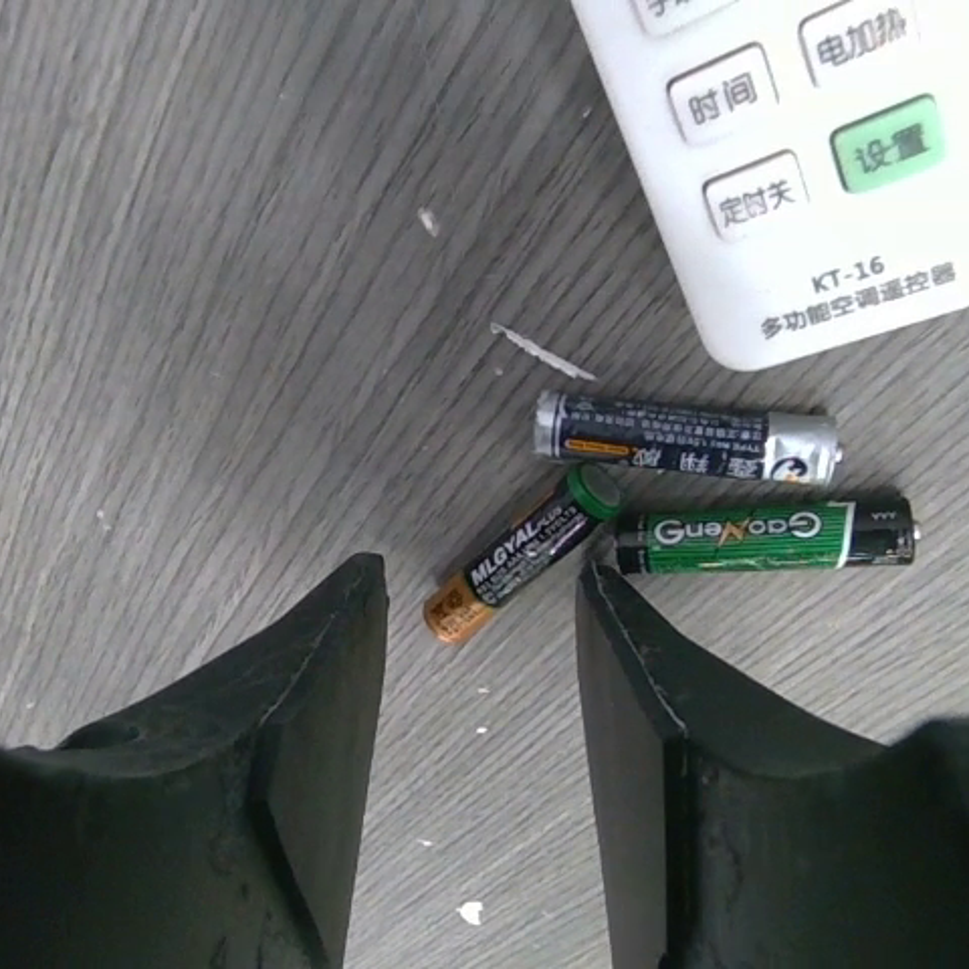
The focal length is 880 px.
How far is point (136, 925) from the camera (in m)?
0.054
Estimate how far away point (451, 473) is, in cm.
14.6
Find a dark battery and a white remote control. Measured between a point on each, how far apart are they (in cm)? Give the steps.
Dark battery: at (822, 533), depth ≈ 12.6 cm
White remote control: at (810, 112), depth ≈ 8.8 cm
Gap in the image plane ≈ 4.7 cm
Depth gap = 12.6 - 8.8 = 3.8 cm
Total distance = √(gap in the image plane² + depth gap²) = √(4.7² + 3.8²) = 6.0 cm
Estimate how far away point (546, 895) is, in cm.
20.5
